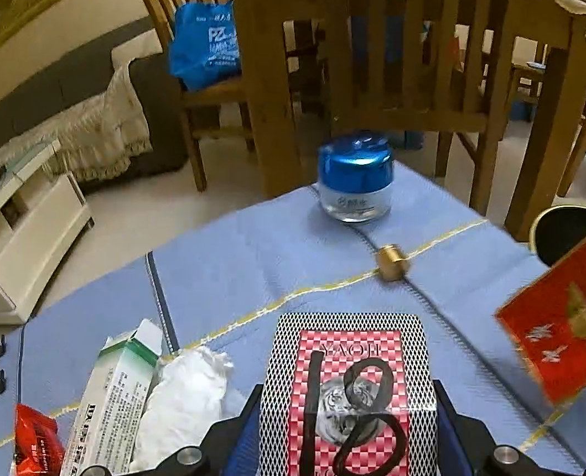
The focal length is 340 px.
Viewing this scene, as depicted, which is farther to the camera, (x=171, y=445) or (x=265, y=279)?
(x=265, y=279)

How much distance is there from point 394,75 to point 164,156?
3.702 feet

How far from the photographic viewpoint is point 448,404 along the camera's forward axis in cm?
8.5

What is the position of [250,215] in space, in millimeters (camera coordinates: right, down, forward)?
(-38, -21, 299)

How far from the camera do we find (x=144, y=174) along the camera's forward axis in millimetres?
1496

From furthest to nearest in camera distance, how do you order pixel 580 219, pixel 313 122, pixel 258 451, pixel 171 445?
pixel 313 122, pixel 580 219, pixel 171 445, pixel 258 451

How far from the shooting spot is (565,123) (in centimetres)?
60.7

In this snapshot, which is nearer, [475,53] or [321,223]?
[321,223]

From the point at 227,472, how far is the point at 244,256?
200 millimetres

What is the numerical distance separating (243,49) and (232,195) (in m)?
0.66

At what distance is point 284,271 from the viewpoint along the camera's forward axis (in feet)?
0.79

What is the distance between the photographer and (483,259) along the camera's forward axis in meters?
0.23

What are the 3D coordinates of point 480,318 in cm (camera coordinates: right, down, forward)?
(11.9, 4.8, 18.8)

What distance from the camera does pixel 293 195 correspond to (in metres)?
0.32

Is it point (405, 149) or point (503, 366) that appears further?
point (405, 149)

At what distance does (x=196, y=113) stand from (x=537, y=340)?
4.021 ft

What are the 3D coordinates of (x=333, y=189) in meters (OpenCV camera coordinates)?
(0.031, -0.038, 0.265)

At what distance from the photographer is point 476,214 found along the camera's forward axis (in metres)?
0.27

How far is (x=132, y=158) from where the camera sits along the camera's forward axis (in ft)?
4.65

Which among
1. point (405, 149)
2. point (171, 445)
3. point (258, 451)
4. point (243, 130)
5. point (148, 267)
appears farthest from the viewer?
point (405, 149)

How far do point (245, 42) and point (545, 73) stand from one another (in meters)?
0.70

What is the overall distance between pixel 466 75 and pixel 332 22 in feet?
0.92

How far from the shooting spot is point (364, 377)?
0.10 m
